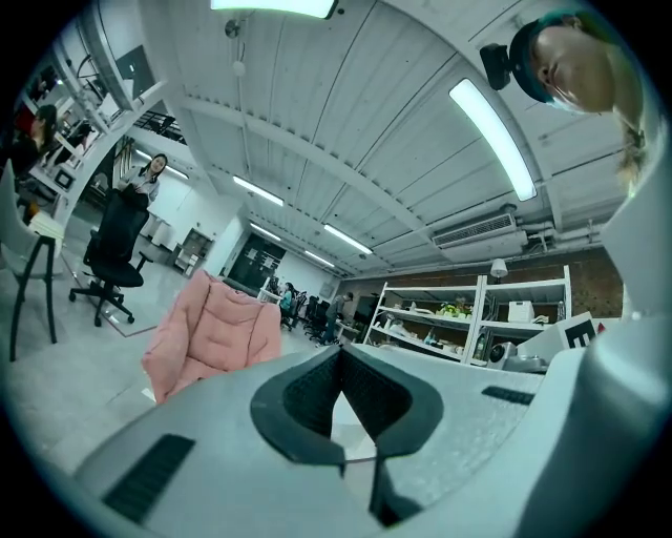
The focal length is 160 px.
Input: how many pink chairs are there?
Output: there's one pink chair.
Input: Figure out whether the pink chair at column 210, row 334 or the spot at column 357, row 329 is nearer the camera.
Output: The pink chair at column 210, row 334
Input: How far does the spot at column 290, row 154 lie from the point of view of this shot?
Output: Roughly 2.24m
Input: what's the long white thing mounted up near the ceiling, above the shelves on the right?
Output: an air conditioner unit
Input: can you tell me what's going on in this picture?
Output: it's a fisheye view of a bright workshop-style office with a gripper up close, some chairs, shelves along the wall and a few people around.
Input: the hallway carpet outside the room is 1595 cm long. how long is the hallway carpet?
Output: the hallway carpet is 1595 cm long.
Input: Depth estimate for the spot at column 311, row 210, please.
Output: Roughly 3.70m
